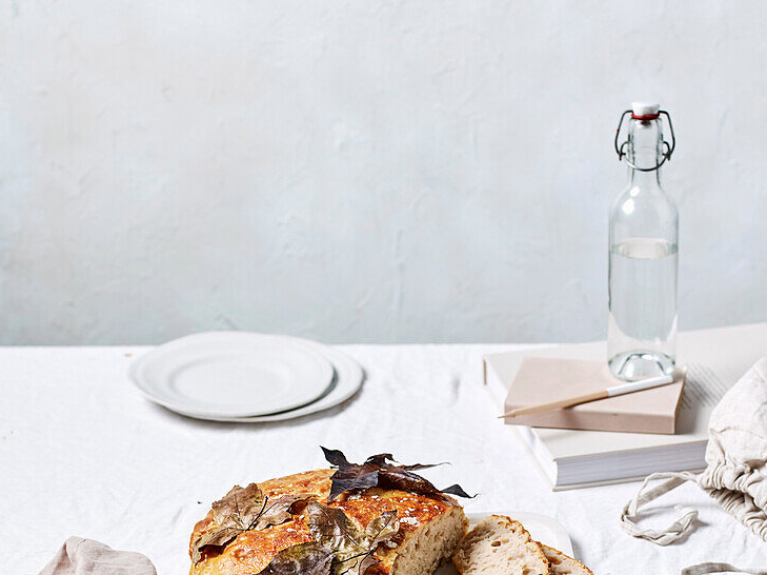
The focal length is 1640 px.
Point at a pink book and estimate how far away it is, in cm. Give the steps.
Pixel: (589, 413)
Edges: (511, 388), (675, 411)
Span in pixels = √((675 − 511)² + (411 − 388)²) = 166 px
True span ≈ 14.2 cm
Depth = focal length × true span ÷ span in pixels = 1640 × 14.2 ÷ 166 = 140.3 cm
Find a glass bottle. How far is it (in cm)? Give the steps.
Pixel: (642, 252)
Edges: (637, 379), (646, 103)
Span in pixels = √((646 − 637)² + (379 − 103)²) = 276 px
True span ≈ 24.0 cm
Depth = focal length × true span ÷ span in pixels = 1640 × 24.0 ÷ 276 = 142.6 cm
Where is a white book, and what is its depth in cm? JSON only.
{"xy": [642, 449], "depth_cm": 135.5}
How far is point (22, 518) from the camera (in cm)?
130.4
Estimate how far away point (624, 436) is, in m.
1.381
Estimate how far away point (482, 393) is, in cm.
154.6
